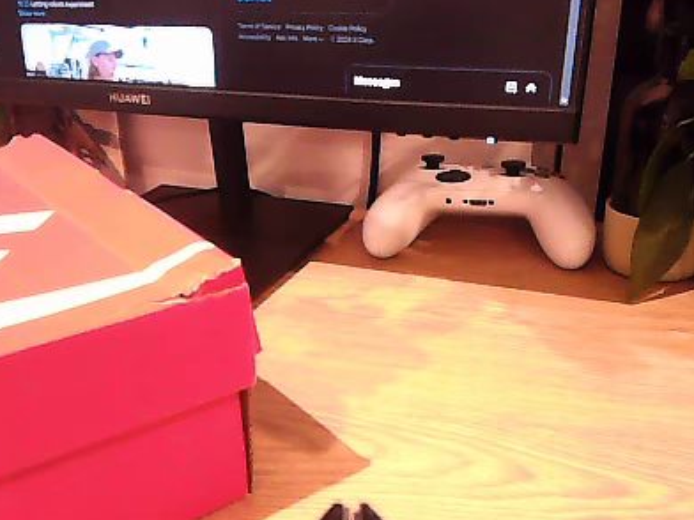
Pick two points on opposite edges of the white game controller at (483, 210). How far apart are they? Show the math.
Real span ~ 15.0 cm
Edges: (373, 204), (594, 216)
Span in the image = sqrt((594 - 373)**2 + (216 - 204)**2) = 221 px
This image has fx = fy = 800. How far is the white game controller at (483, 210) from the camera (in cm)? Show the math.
Depth = focal length * real span / span in the image = 800 * 15.0 / 221 = 54.3 cm
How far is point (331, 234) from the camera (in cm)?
61.4
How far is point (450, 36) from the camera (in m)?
0.42
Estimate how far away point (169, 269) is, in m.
0.29
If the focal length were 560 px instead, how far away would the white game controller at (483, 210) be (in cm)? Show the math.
Depth = focal length * real span / span in the image = 560 * 15.0 / 221 = 38.0 cm
